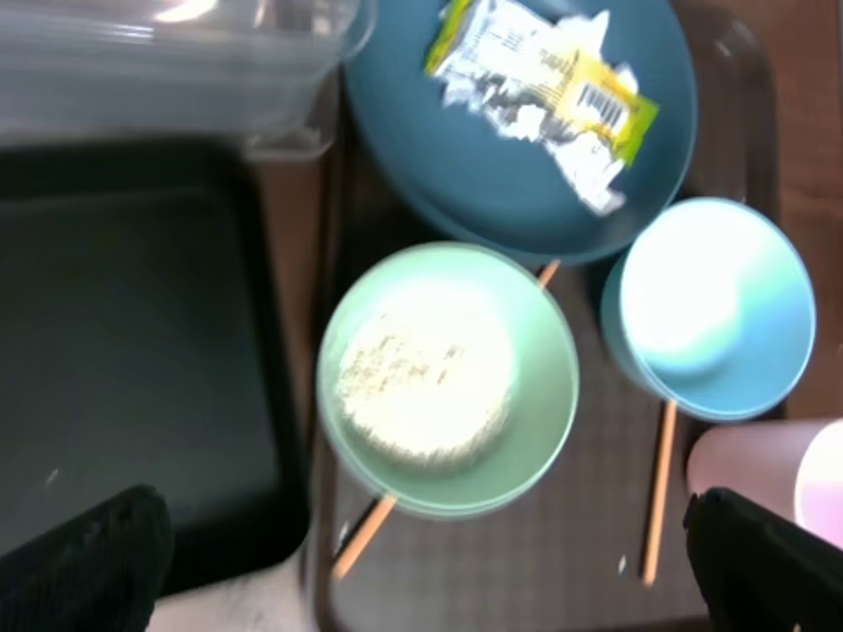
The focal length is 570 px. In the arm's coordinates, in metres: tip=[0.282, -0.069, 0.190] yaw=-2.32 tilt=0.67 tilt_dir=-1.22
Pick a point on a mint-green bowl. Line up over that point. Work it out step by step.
Mint-green bowl: pixel (441, 271)
Where the gripper would land: (295, 439)
Gap right in the picture: about 0.065 m
Gap up in the picture: about 0.080 m
Picture right, in the arm's axes = (cos(yaw), sin(yaw)) = (cos(-2.32), sin(-2.32)) = (-0.681, -0.732)
Picture up, in the arm's axes = (-sin(yaw), cos(yaw)) = (0.732, -0.681)
Move = gap right * picture right + gap up * picture up = 0.065 * (-0.681, -0.732) + 0.080 * (0.732, -0.681) = (0.014, -0.102) m
New position = tip + move = (0.282, -0.069) + (0.014, -0.102) = (0.296, -0.171) m
Distance to move = sqrt(0.014^2 + (-0.102)^2) = 0.103 m
Lined up before the move (within 0.02 m)? 0.103 >= 0.02, so no
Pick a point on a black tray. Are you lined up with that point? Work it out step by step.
Black tray: pixel (74, 371)
Where the gripper would land: (295, 439)
Gap right in the picture: about -0.094 m
Gap up in the picture: about 0.030 m
Picture right, in the arm's axes = (cos(yaw), sin(yaw)) = (cos(-2.32), sin(-2.32)) = (-0.681, -0.732)
Picture up, in the arm's axes = (-sin(yaw), cos(yaw)) = (0.732, -0.681)
Move = gap right * picture right + gap up * picture up = -0.094 * (-0.681, -0.732) + 0.030 * (0.732, -0.681) = (0.086, 0.048) m
New position = tip + move = (0.282, -0.069) + (0.086, 0.048) = (0.368, -0.021) m
Distance to move = sqrt(0.086^2 + 0.048^2) = 0.098 m
Lined up (within 0.02 m)? 0.098 >= 0.02, so no
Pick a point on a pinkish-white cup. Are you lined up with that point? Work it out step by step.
Pinkish-white cup: pixel (838, 501)
Where the gripper would land: (295, 439)
Gap right in the picture: about 0.284 m
Gap up in the picture: about -0.035 m
Picture right, in the arm's axes = (cos(yaw), sin(yaw)) = (cos(-2.32), sin(-2.32)) = (-0.681, -0.732)
Picture up, in the arm's axes = (-sin(yaw), cos(yaw)) = (0.732, -0.681)
Move = gap right * picture right + gap up * picture up = 0.284 * (-0.681, -0.732) + (-0.035) * (0.732, -0.681) = (-0.219, -0.184) m
New position = tip + move = (0.282, -0.069) + (-0.219, -0.184) = (0.063, -0.253) m
Distance to move = sqrt((-0.219)^2 + (-0.184)^2) = 0.286 m
Lined up (within 0.02 m)? 0.286 >= 0.02, so no
